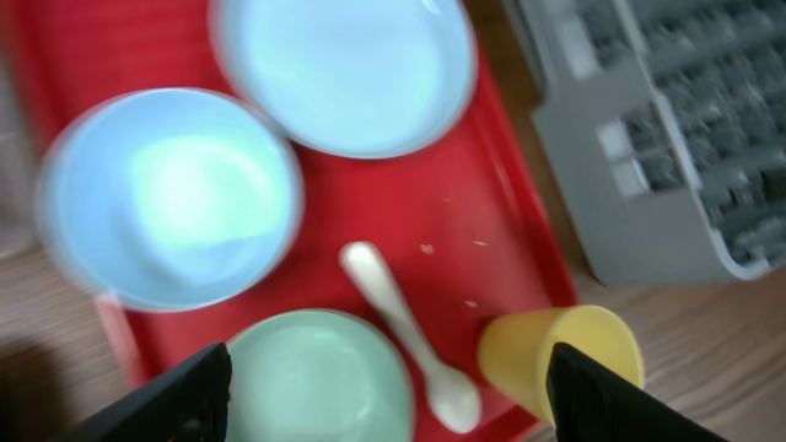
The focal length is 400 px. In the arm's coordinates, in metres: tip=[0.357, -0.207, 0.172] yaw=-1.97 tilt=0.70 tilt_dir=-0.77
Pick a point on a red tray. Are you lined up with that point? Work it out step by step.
Red tray: pixel (443, 204)
Going straight down, the gripper lands at: (316, 321)
Offset right in the image ≈ 0.094 m
Offset up in the image ≈ 0.085 m
Image right, in the arm's axes = (cos(yaw), sin(yaw)) = (cos(-1.97), sin(-1.97)) = (-0.389, -0.921)
Image up, in the arm's axes = (-sin(yaw), cos(yaw)) = (0.921, -0.389)
Move = offset right * image right + offset up * image up = 0.094 * (-0.389, -0.921) + 0.085 * (0.921, -0.389) = (0.042, -0.120) m
Target = tip + move = (0.357, -0.207) + (0.042, -0.120) = (0.399, -0.327) m
Distance to move = sqrt(0.042^2 + (-0.120)^2) = 0.127 m
Lined up (within 0.02 m)? 0.127 >= 0.02, so no
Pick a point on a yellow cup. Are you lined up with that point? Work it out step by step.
Yellow cup: pixel (520, 338)
Going straight down, the gripper lands at: (316, 321)
Offset right in the image ≈ 0.122 m
Offset up in the image ≈ -0.009 m
Image right, in the arm's axes = (cos(yaw), sin(yaw)) = (cos(-1.97), sin(-1.97)) = (-0.389, -0.921)
Image up, in the arm's axes = (-sin(yaw), cos(yaw)) = (0.921, -0.389)
Move = offset right * image right + offset up * image up = 0.122 * (-0.389, -0.921) + (-0.009) * (0.921, -0.389) = (-0.056, -0.109) m
Target = tip + move = (0.357, -0.207) + (-0.056, -0.109) = (0.301, -0.316) m
Distance to move = sqrt((-0.056)^2 + (-0.109)^2) = 0.123 m
Lined up (within 0.02 m)? 0.123 >= 0.02, so no
